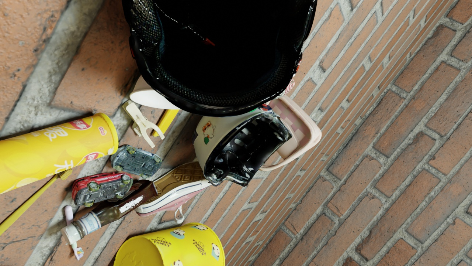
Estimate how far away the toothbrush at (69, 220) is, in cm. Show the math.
Opposite edges: (65, 206), (79, 258)
Physical size across the line of sight ≈ 11.4 cm
Size in the image = √((79 - 65)² + (258 - 206)²) = 54 px
Focal length ≈ 340 px
Depth = focal length × physical size / size in the image = 340 × 11.4 / 54 = 71.8 cm
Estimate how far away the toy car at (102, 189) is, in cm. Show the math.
Opposite edges: (71, 195), (133, 181)
Physical size across the line of sight ≈ 12.2 cm
Size in the image = √((133 - 71)² + (195 - 181)²) = 64 px
Depth = focal length × physical size / size in the image = 340 × 12.2 / 64 = 64.8 cm
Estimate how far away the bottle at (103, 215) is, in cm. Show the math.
Opposite edges: (64, 237), (154, 185)
Physical size across the line of sight ≈ 21.6 cm
Size in the image = √((154 - 64)² + (237 - 185)²) = 104 px
Depth = focal length × physical size / size in the image = 340 × 21.6 / 104 = 70.6 cm
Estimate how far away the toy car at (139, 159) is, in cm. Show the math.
Opposite edges: (112, 154), (158, 169)
Physical size across the line of sight ≈ 9.9 cm
Size in the image = √((158 - 112)² + (169 - 154)²) = 48 px
Depth = focal length × physical size / size in the image = 340 × 9.9 / 48 = 70.1 cm
